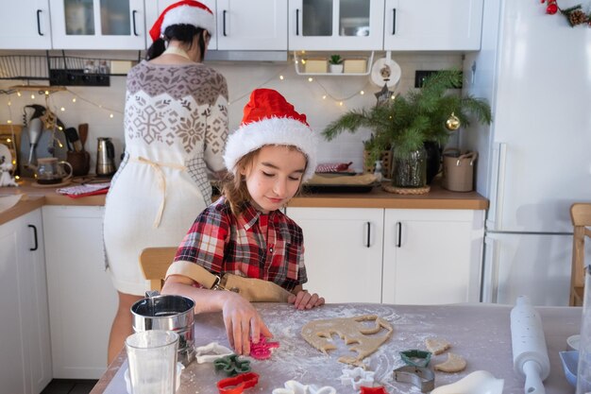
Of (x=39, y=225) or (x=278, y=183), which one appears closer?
(x=278, y=183)

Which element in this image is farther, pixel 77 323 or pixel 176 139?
pixel 77 323

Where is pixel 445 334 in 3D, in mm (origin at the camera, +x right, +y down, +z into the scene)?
(291, 266, 1094)

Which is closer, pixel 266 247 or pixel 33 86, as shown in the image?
pixel 266 247

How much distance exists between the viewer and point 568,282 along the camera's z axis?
238 centimetres

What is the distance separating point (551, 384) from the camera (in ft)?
3.01

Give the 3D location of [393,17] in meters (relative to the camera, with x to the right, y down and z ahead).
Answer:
(0.44, -0.80, 2.52)

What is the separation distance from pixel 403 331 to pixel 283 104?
2.07 ft

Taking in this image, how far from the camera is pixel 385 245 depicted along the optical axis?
2438mm

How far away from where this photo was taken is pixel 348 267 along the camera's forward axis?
2.46m

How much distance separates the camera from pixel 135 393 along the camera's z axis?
79cm

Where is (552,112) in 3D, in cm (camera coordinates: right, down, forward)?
(104, -34, 227)

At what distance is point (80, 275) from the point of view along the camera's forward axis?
2416 millimetres

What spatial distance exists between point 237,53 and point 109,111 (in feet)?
2.70

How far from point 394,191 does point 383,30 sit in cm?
73

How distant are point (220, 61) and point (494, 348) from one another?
2.21m

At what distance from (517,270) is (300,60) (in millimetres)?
1420

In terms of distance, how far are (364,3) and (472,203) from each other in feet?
3.33

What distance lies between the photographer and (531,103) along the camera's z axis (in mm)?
2277

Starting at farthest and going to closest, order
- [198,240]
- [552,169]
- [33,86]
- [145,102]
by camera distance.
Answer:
[33,86] → [552,169] → [145,102] → [198,240]

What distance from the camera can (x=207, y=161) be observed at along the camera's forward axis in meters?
2.10

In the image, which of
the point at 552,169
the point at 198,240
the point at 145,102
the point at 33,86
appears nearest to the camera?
the point at 198,240

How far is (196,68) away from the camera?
1.95m
